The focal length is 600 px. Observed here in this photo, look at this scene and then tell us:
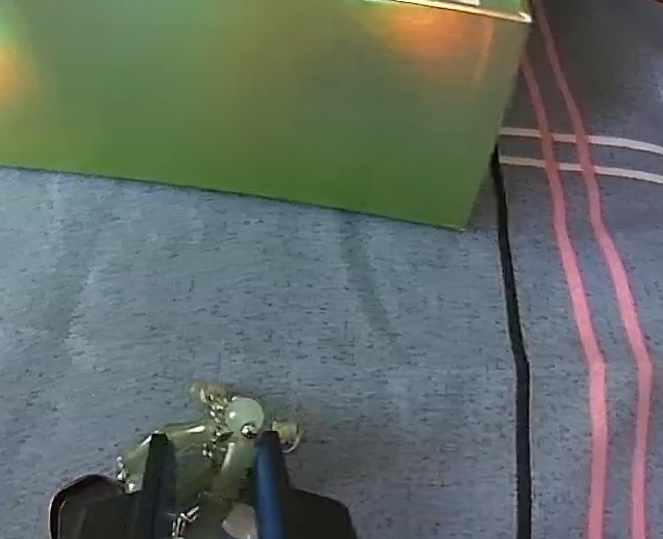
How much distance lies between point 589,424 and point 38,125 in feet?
0.575

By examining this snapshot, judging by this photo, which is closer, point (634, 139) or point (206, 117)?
point (206, 117)

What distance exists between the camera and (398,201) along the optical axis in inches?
6.55

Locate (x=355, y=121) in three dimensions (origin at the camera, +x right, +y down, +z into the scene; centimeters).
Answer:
(0.7, -3.7, 14.5)

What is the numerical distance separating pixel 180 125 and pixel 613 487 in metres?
0.147

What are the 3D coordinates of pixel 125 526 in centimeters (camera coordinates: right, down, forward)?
(-3.1, 4.0, 8.1)

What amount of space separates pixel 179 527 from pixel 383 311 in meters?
0.076

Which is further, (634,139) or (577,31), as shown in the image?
(577,31)

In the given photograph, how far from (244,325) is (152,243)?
0.126ft

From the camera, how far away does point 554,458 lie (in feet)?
0.440

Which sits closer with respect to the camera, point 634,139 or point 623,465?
point 623,465

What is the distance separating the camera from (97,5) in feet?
0.398

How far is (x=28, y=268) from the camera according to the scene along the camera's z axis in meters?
0.158

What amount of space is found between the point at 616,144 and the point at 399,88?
0.370 feet

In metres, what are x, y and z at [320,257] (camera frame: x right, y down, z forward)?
(-0.003, -0.003, 0.166)

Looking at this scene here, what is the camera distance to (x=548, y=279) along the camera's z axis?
0.543 ft

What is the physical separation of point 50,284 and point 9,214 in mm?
34

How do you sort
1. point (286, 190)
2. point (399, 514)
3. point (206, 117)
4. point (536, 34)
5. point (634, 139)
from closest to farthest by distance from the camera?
point (399, 514) < point (206, 117) < point (286, 190) < point (634, 139) < point (536, 34)

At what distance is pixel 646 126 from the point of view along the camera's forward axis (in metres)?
0.207

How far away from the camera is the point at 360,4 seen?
11.6cm

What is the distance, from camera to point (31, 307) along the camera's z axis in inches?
5.92

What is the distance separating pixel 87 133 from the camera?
16.0 centimetres

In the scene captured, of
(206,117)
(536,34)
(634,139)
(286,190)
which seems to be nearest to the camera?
(206,117)
